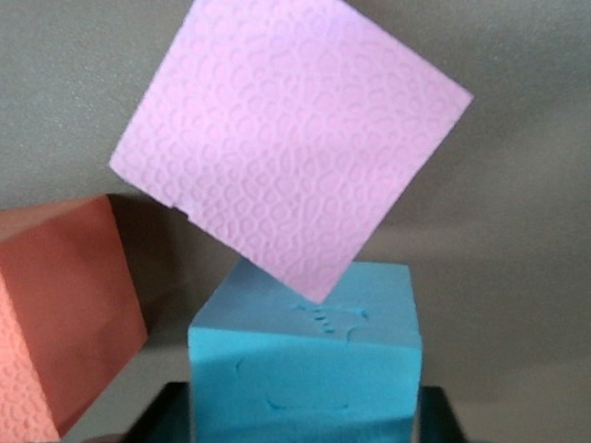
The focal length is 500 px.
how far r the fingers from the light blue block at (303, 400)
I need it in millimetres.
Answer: 36
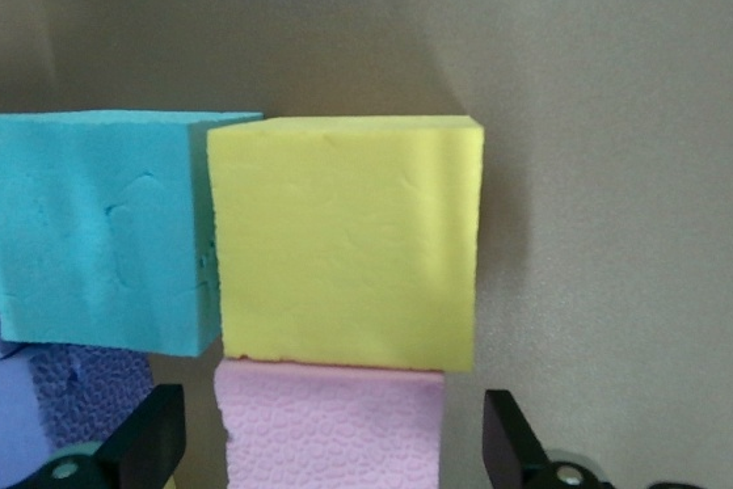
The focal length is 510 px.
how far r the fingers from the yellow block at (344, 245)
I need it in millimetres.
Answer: 73
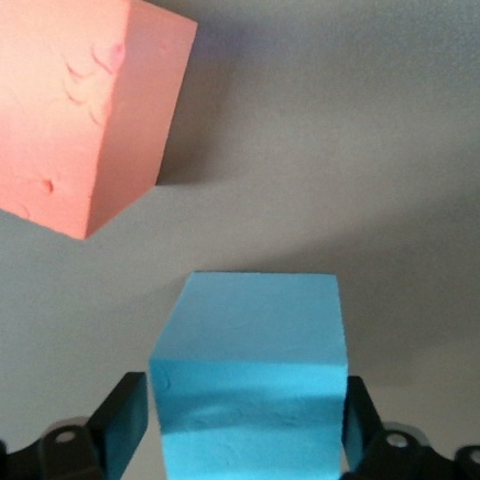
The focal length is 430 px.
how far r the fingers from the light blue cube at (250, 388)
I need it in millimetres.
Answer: 41
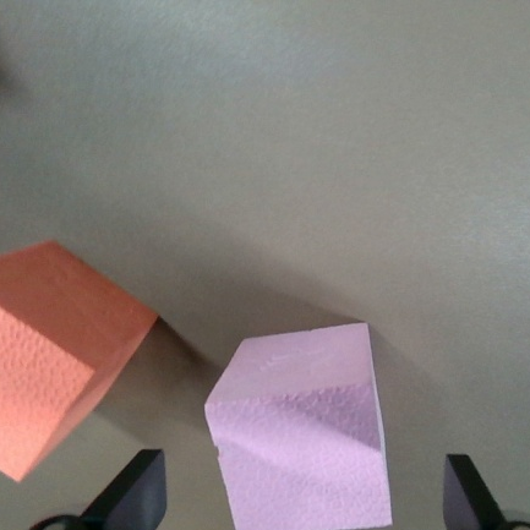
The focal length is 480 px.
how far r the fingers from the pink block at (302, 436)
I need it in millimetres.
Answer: 14
